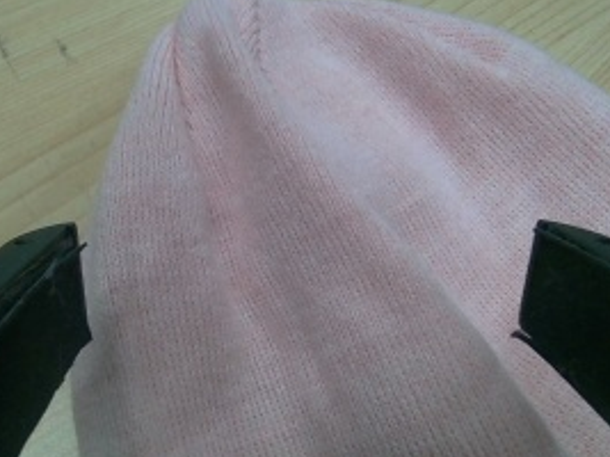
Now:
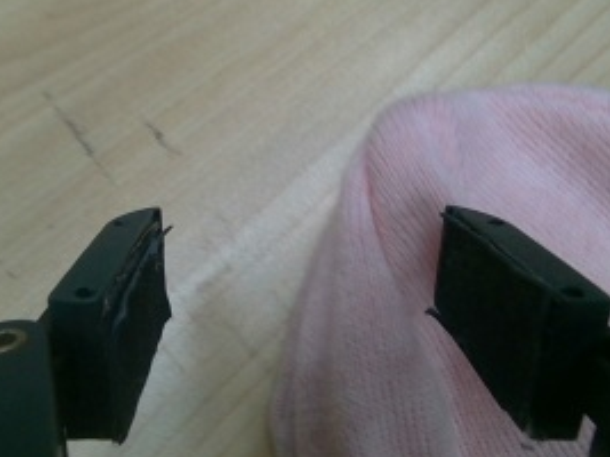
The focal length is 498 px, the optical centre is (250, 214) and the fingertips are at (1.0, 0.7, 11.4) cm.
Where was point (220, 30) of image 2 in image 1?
out of view
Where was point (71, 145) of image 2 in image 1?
out of view
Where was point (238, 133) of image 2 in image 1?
[127, 52]
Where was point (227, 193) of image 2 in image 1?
[104, 91]
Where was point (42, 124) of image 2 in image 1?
out of view
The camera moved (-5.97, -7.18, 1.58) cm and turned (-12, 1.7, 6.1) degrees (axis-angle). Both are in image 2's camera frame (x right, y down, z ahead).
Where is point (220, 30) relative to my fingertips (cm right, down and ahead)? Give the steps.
Match in image 1: out of view, so can't triangulate
Estimated depth ≈ 17.3 cm
Right of the camera = (x − centre x) × depth ÷ focal length = (220 − 250) × 17.3 ÷ 498 = -1.0 cm
Down from the camera = (y − centre y) × depth ÷ focal length = (30 − 214) × 17.3 ÷ 498 = -6.4 cm
From the fingertips = (right, down, depth) − fingertips = (-1.0, -6.4, 17.3) − (1.0, 0.7, 11.4) = (-2.0, -7.1, 5.9) cm
Is that point where the fingertips would close? no
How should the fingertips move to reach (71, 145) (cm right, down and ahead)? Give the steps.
Match in image 1: out of view, so can't triangulate
Estimated depth ≈ 16.3 cm
Right of the camera = (x − centre x) × depth ÷ focal length = (71 − 250) × 16.3 ÷ 498 = -5.9 cm
Down from the camera = (y − centre y) × depth ÷ focal length = (145 − 214) × 16.3 ÷ 498 = -2.3 cm
From the fingertips = (right, down, depth) − fingertips = (-5.9, -2.3, 16.3) − (1.0, 0.7, 11.4) = (-6.9, -3.0, 4.9) cm
Is that point where the fingertips would close? no
